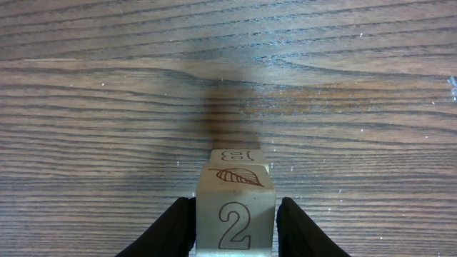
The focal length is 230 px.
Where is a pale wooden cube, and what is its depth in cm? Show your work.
Location: (235, 189)
Edge pixels: (196, 210), (274, 210)
Size in pixels = 274 - 196 = 78 px
Real size ≈ 3.0 cm
Distance = focal length · real size / size in pixels = 230 · 3.0 / 78 = 8.8 cm
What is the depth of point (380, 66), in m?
0.136
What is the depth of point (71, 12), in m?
0.131
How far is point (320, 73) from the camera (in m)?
0.137
